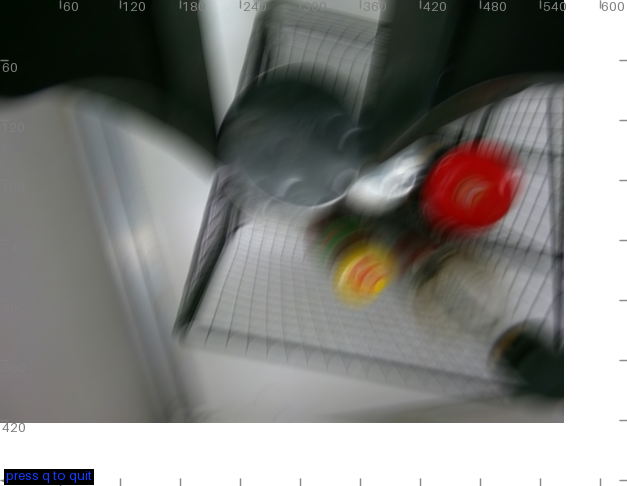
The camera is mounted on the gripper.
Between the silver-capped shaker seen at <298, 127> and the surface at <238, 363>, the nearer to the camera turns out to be the silver-capped shaker seen at <298, 127>.
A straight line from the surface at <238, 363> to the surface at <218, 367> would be 2.9 cm long.
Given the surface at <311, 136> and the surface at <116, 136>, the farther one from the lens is the surface at <116, 136>.
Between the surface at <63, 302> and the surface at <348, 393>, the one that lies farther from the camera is the surface at <348, 393>.
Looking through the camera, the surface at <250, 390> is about 49.4 cm away.
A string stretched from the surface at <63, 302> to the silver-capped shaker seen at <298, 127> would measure 40.0 cm.
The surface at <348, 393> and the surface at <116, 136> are 46.9 cm apart.
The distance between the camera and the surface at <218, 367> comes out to 48.5 cm.
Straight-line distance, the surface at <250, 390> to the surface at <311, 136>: 46.4 cm.
